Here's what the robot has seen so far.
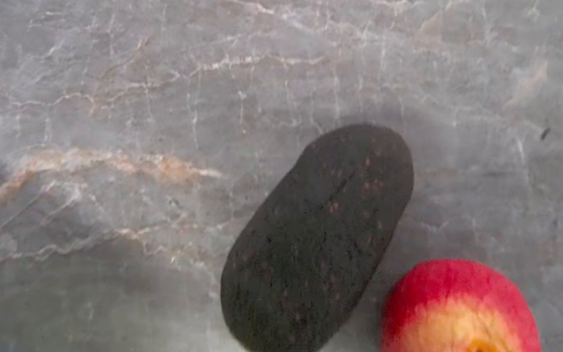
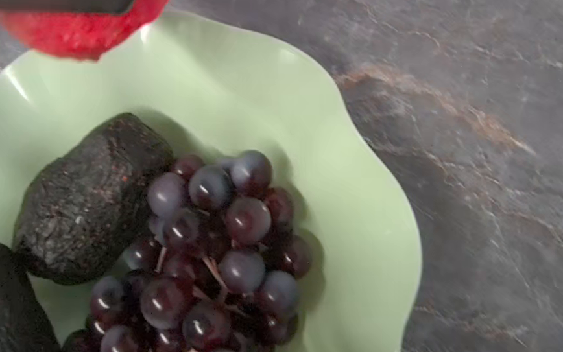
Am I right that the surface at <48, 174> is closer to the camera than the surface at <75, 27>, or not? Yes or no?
No.
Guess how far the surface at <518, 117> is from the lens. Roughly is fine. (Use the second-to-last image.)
~196 millimetres.
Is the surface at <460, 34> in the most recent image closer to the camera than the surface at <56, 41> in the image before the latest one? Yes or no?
No.
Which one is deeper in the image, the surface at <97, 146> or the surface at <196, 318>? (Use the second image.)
The surface at <97, 146>.
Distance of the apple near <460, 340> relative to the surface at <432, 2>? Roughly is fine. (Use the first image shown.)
~142 millimetres.
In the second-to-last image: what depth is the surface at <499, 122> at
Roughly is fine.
~196 millimetres.
